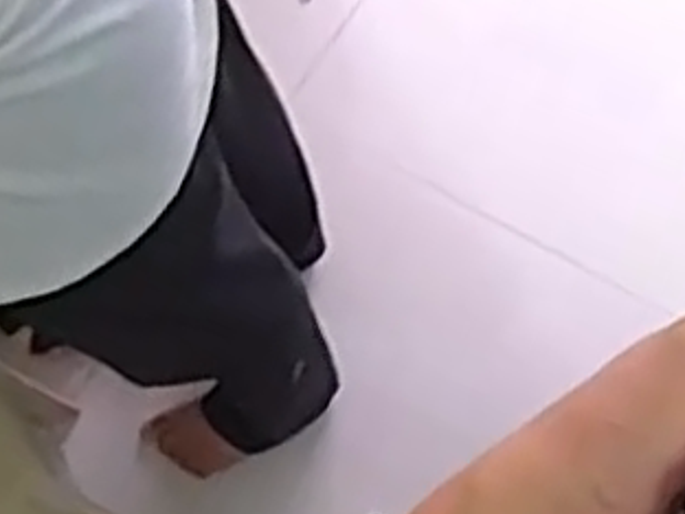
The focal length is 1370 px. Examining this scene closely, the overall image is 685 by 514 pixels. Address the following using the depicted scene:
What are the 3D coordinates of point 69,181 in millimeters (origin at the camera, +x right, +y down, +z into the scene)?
(-160, -44, 847)

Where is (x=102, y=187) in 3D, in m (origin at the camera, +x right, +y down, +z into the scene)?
(-0.143, -0.041, 0.863)

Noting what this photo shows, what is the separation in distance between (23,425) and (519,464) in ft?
2.640

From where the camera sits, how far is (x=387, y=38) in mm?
1840

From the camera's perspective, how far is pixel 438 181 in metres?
1.943

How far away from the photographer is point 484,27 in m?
1.870

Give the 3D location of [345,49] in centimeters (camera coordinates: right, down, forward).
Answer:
(0.7, -27.0, 181.5)

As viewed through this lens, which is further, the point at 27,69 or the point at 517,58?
the point at 517,58

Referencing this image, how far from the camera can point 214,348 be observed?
4.502 ft

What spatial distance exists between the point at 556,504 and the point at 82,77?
485 mm

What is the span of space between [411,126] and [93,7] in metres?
1.153

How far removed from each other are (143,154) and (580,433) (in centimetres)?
54.4

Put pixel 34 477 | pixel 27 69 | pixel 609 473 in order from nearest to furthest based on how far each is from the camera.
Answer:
pixel 609 473 < pixel 27 69 < pixel 34 477

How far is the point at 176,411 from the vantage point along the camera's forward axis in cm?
157.6

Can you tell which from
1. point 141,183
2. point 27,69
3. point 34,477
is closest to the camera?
point 27,69

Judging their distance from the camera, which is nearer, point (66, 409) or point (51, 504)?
point (51, 504)

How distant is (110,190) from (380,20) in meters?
1.015

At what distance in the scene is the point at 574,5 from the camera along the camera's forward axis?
1879mm

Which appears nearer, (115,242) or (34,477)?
(115,242)

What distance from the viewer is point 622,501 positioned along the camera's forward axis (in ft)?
1.221

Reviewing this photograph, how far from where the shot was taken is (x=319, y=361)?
1398mm

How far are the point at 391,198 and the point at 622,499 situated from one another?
5.149 feet

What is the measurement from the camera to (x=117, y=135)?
0.832 meters
